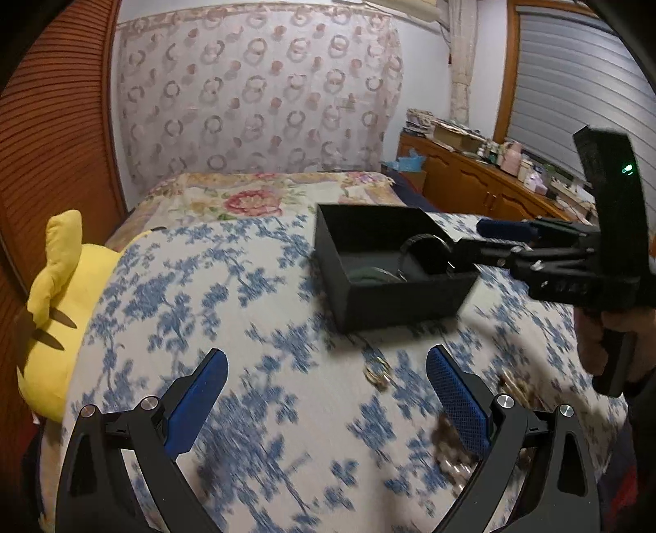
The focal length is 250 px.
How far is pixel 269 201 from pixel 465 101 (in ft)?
6.216

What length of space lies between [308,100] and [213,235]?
1.869 metres

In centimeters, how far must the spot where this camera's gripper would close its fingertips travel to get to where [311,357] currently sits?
6.2

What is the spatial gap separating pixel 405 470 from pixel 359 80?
225.1 cm

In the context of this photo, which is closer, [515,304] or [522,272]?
[522,272]

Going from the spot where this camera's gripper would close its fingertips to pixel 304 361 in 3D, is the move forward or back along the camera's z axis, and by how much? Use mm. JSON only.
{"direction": "forward", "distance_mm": 52}

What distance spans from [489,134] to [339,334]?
218.3 cm

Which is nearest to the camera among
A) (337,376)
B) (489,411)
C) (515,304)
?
(489,411)

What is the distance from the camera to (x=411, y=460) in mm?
127

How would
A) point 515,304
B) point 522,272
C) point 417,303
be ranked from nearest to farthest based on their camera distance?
point 522,272 < point 417,303 < point 515,304

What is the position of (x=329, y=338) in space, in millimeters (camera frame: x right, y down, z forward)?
(1, 48, 202)

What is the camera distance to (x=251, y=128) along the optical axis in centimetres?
162.7

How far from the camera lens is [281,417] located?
14.7 cm

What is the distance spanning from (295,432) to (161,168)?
2.165 m

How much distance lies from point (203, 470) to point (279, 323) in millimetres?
134

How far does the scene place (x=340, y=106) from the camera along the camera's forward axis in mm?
1697

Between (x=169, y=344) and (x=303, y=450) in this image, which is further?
(x=169, y=344)

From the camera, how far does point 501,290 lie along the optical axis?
269mm

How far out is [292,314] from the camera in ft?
0.712

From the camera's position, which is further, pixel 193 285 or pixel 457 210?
pixel 457 210

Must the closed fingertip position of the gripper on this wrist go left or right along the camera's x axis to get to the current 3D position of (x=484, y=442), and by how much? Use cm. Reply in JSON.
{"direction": "right", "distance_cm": 4.7}

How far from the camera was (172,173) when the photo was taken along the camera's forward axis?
1.621 m

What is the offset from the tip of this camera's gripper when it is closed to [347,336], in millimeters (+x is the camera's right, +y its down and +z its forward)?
(17, 13, 74)

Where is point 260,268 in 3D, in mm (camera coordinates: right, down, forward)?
(-71, -11, 261)

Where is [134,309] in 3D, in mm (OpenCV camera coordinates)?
(-192, 30, 196)

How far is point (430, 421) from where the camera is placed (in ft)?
0.489

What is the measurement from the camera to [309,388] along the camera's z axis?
166mm
